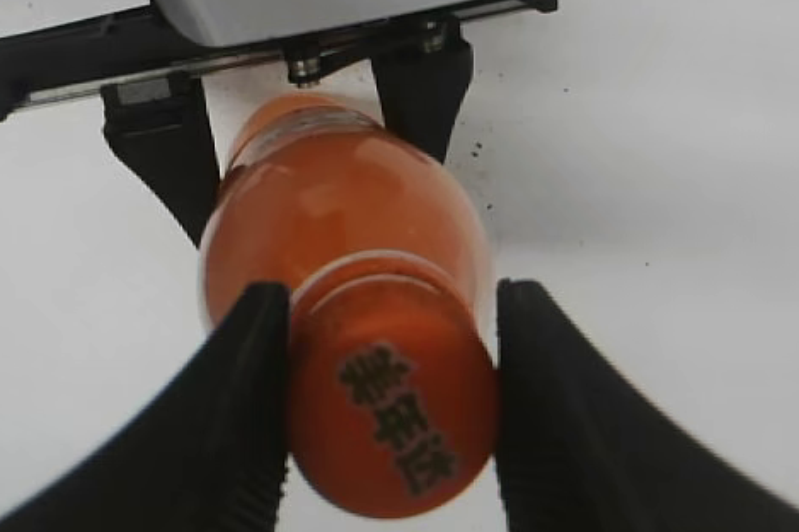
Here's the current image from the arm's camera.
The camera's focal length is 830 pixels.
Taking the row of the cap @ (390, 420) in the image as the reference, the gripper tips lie above it.
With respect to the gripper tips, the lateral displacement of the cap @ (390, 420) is 1 mm left.
